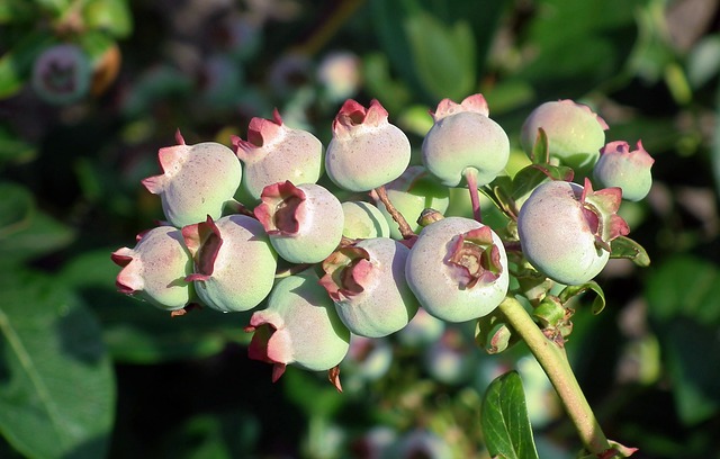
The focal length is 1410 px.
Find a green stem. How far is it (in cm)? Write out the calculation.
Pixel: (558, 377)
Opposite edges: (510, 298), (605, 453)
Apparent size = √((605 − 510)² + (453 − 298)²) = 182 px
Actual size ≈ 2.2 cm
Distance from the camera = focal length × actual size / apparent size = 1410 × 2.2 / 182 = 17.0 cm
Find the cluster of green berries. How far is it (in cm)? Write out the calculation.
Pixel: (378, 230)
Opposite edges: (117, 261), (648, 185)
Apparent size = √((648 − 117)² + (261 − 185)²) = 536 px
Actual size ≈ 6.4 cm
Distance from the camera = focal length × actual size / apparent size = 1410 × 6.4 / 536 = 16.8 cm
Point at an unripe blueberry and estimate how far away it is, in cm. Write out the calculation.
Pixel: (569, 230)
Opposite edges: (528, 260), (620, 192)
Apparent size = √((620 − 528)² + (260 − 192)²) = 114 px
Actual size ≈ 1.3 cm
Distance from the camera = focal length × actual size / apparent size = 1410 × 1.3 / 114 = 16.1 cm
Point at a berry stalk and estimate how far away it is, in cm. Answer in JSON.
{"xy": [395, 213], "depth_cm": 17.5}
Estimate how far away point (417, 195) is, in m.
0.181
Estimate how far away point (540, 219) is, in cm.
16.2
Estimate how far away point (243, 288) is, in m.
0.164
